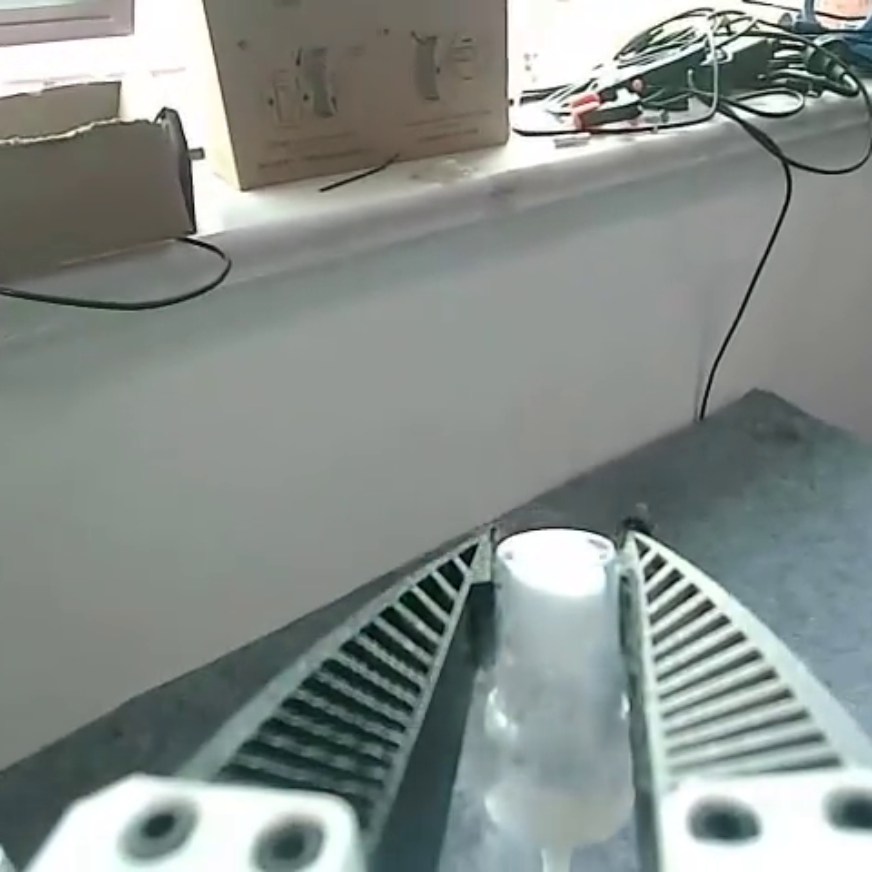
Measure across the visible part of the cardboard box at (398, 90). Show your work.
Physical span ≈ 17.8 cm
Edges: (202, 94), (505, 89)
Span in the image = sqrt((505 - 202)^2 + (94 - 89)^2) = 303 px
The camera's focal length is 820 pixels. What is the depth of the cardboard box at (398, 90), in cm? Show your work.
Distance from the camera = focal length * physical span / span in the image = 820 * 17.8 / 303 = 48.2 cm
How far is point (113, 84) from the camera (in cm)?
40.5
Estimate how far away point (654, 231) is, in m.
0.609
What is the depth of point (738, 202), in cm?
65.5
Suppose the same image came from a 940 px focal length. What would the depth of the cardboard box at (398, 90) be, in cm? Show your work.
Distance from the camera = focal length * physical span / span in the image = 940 * 17.8 / 303 = 55.2 cm
